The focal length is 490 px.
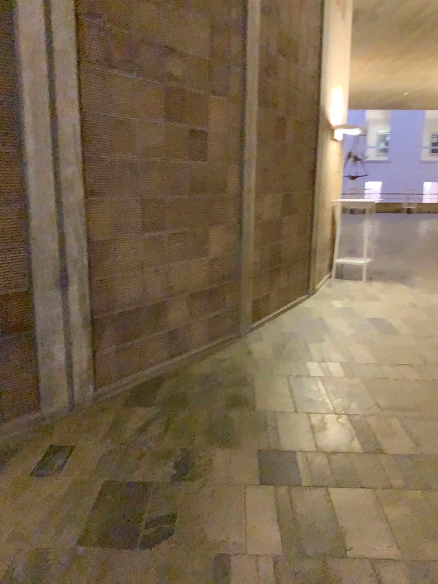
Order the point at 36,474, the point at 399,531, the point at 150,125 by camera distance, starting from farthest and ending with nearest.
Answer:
1. the point at 150,125
2. the point at 36,474
3. the point at 399,531

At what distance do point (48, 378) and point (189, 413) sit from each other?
34.9 inches

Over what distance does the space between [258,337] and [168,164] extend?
183cm

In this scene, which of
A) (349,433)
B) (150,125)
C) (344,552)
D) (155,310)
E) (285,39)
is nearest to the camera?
(344,552)

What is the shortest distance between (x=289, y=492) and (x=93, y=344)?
1.56 metres

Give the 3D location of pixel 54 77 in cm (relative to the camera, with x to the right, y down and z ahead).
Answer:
(-90, -114, 267)

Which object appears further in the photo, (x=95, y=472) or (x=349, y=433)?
(x=349, y=433)

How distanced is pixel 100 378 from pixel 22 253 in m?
1.01

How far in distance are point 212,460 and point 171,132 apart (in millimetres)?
2241

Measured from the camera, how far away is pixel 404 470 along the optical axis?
2451mm

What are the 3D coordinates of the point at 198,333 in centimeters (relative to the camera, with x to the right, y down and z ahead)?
(-16, 40, 407)

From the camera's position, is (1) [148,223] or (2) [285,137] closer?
(1) [148,223]

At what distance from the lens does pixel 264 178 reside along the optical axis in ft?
15.3

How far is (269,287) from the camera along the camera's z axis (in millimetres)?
4988

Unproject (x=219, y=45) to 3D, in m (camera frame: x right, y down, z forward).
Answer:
(0.01, -1.89, 3.83)

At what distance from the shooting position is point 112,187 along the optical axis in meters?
3.10

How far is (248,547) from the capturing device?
75.8 inches

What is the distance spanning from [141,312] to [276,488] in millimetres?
1620

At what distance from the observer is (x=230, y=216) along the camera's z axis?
4234 millimetres

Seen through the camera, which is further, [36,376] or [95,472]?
[36,376]

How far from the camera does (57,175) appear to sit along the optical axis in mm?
2770

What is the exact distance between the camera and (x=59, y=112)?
2.72m

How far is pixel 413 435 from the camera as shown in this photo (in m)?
2.78
